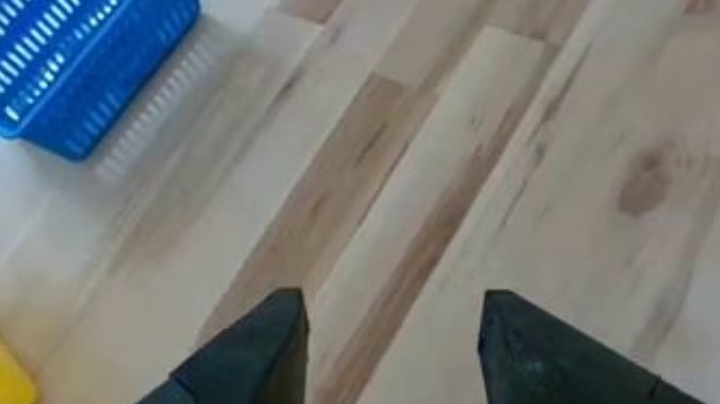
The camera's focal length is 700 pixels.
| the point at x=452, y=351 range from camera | 304 mm. |
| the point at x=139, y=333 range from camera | 349 mm. |
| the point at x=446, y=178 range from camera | 343 mm. |
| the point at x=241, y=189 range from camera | 373 mm. |
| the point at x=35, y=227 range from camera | 399 mm. |
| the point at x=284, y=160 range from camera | 373 mm. |
